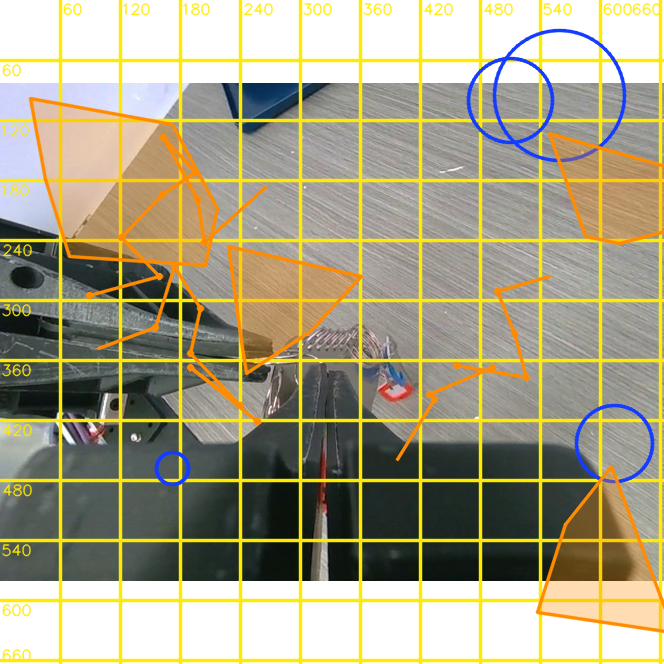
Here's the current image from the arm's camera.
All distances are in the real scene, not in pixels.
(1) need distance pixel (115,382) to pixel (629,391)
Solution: 33.5 cm
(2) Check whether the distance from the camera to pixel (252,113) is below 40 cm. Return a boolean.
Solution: False
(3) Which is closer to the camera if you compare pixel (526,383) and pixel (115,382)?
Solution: Pixel (115,382)
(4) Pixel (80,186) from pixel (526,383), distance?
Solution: 65.6 cm
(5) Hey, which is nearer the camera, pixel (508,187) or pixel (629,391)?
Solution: Pixel (629,391)
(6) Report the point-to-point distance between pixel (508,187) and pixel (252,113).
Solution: 33.5 cm
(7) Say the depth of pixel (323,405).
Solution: 10.6 cm
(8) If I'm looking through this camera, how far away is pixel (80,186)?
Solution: 60.3 cm
